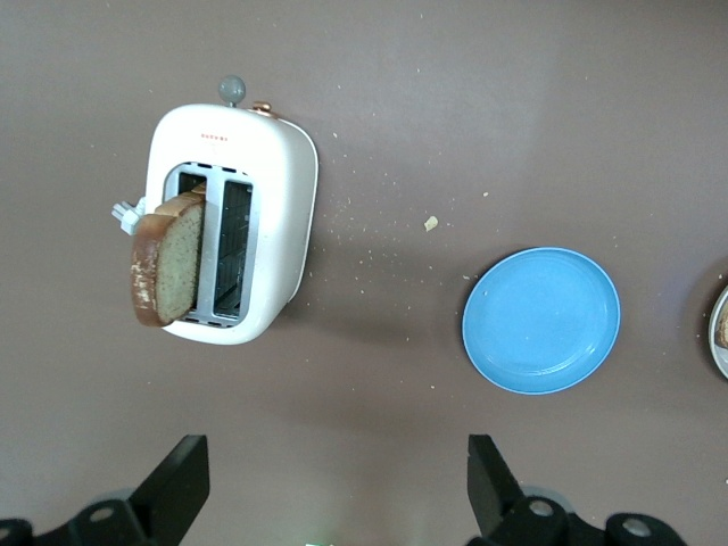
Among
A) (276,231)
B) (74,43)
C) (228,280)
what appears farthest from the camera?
(74,43)

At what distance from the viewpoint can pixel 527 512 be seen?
103mm

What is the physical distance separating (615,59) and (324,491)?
0.683 metres

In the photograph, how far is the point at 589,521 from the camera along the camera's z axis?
25.70 inches

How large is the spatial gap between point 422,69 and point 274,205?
25.4cm

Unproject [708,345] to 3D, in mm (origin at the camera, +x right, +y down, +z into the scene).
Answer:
(451, 89, 579)

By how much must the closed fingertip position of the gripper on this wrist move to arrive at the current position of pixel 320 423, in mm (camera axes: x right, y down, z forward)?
(-57, 145, 461)

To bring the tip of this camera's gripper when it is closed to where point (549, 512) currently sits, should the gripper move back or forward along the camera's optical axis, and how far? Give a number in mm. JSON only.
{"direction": "back", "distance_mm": 63}

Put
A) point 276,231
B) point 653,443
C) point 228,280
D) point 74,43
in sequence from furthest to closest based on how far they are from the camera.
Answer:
point 653,443 > point 74,43 > point 228,280 > point 276,231

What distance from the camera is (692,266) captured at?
0.553m

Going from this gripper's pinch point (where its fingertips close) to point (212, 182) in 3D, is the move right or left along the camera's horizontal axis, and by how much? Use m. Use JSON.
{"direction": "left", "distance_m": 0.128}

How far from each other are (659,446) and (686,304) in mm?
212

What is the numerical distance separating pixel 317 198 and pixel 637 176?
388mm

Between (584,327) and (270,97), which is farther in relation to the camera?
(584,327)

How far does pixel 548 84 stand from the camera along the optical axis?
50.3 centimetres

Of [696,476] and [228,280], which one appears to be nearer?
[228,280]

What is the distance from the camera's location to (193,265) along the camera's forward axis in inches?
16.09

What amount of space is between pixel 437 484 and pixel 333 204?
431 millimetres

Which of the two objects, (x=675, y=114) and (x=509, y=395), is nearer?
(x=675, y=114)

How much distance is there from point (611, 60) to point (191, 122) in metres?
0.458

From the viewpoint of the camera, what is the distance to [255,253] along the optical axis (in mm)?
399

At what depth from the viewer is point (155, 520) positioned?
4.50 inches

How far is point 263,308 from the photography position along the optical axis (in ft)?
1.358

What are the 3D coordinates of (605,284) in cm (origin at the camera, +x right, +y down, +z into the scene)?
(29.4, 0.9, 54.2)

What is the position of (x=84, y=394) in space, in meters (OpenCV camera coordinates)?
(-0.405, 0.166, 0.624)

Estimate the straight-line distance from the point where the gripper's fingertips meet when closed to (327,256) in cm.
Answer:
41.0

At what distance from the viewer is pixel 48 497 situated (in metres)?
0.673
